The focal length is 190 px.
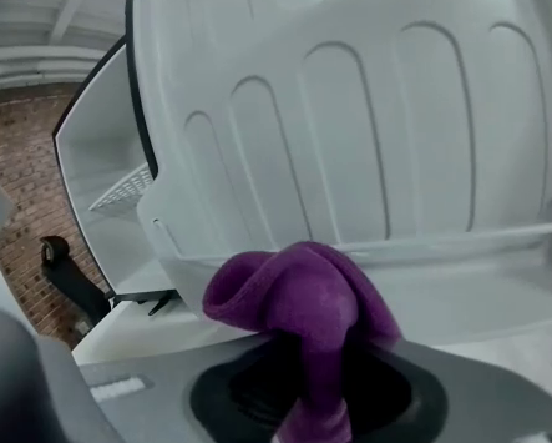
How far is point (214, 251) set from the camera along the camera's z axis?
7.44 inches

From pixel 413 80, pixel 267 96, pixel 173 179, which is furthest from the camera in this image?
pixel 173 179

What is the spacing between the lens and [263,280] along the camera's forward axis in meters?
0.100

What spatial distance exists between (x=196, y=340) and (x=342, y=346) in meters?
0.275

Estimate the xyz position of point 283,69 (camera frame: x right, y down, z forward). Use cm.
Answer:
(0.0, -9.7, 10.5)

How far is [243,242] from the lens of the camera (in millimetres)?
180

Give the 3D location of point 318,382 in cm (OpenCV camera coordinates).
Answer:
(1.8, 8.6, 7.9)

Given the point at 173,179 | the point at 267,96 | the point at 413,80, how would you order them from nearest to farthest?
the point at 413,80 < the point at 267,96 < the point at 173,179

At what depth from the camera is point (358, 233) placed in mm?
120

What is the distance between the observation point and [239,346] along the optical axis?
0.247 feet

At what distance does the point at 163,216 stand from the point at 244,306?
11.7 cm

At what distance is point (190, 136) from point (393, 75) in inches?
6.35

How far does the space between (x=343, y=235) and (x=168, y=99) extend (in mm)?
198

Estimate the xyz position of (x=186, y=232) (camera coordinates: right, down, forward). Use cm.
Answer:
(-8.4, 0.9, 17.4)

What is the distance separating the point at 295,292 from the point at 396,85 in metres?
0.125

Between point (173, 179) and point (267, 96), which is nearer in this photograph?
point (267, 96)

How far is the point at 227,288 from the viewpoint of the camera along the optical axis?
0.366ft

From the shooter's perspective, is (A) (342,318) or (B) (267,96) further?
(B) (267,96)

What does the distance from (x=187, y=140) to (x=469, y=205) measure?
22.3cm

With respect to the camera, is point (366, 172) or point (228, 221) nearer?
point (366, 172)

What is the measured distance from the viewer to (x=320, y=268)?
94mm

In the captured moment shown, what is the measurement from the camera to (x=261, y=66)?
0.364 feet

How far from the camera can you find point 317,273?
0.304 ft
